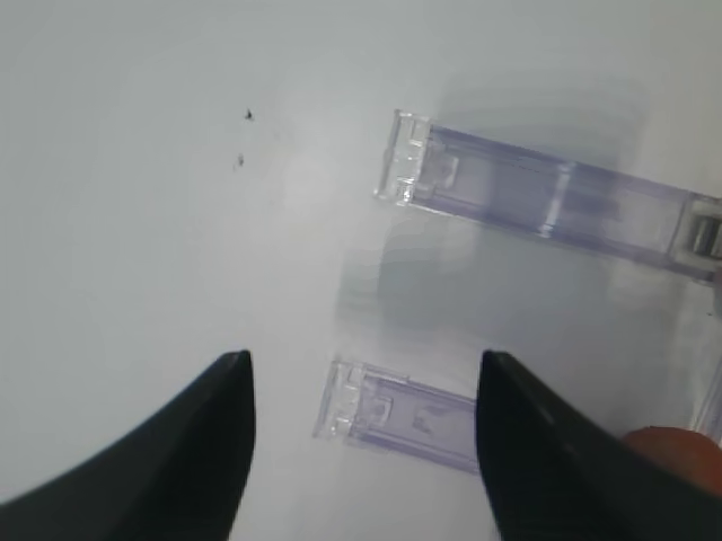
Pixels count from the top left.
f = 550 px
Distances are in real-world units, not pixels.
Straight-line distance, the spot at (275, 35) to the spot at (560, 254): 154 millimeters.
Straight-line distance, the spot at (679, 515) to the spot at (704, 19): 224 millimeters.
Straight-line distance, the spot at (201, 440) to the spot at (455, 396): 184 millimeters.
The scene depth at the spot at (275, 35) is 237 millimeters.
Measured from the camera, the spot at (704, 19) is 222 millimeters away.
